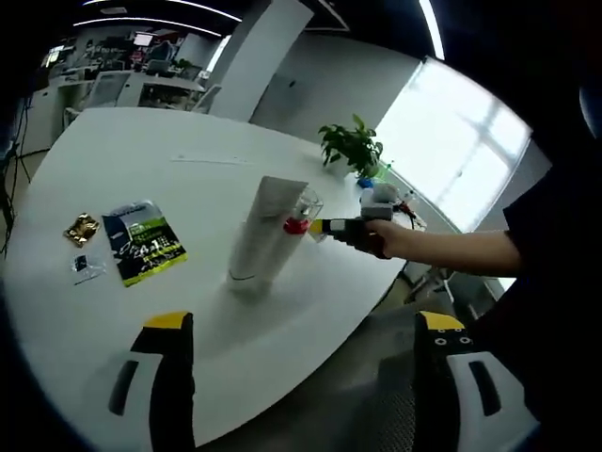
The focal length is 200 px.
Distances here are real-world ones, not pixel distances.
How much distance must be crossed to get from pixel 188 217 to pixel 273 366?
0.293m

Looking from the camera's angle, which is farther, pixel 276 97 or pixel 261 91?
pixel 276 97

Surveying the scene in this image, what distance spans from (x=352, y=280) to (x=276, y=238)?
0.267 meters

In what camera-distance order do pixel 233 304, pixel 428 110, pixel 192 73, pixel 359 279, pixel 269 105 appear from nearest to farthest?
pixel 233 304 → pixel 359 279 → pixel 428 110 → pixel 192 73 → pixel 269 105

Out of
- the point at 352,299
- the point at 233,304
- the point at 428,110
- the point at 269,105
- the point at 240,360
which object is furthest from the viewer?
the point at 269,105

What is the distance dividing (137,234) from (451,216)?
2.637m

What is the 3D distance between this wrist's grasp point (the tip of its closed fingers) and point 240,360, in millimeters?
160

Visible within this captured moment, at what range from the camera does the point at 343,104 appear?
2529mm

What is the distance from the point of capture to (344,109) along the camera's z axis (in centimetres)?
253.8

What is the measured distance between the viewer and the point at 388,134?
2249 mm

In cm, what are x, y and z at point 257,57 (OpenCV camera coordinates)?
(-68.4, -240.5, 204.1)

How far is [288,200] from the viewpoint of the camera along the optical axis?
211mm

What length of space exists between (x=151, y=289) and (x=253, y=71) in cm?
312.7

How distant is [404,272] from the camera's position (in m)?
2.310

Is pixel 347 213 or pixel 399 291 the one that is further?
pixel 399 291

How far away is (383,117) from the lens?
223.2 cm

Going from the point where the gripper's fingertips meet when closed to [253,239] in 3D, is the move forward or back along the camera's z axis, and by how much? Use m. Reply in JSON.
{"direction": "forward", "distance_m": 0.096}

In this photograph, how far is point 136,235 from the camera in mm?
234

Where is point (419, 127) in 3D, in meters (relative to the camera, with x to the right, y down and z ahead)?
(1.439, -1.235, 1.988)

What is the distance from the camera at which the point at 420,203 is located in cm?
209.2

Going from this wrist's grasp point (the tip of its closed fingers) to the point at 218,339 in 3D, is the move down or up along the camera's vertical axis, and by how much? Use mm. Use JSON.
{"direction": "down", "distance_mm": 94}

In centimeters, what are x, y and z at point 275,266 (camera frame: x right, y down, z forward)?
(-4.4, 6.1, 28.9)

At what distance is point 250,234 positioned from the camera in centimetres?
21.6

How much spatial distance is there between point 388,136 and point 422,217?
112.7cm

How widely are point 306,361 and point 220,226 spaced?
283 millimetres

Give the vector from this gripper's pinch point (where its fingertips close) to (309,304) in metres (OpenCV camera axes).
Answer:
(0.011, 0.087, 0.205)
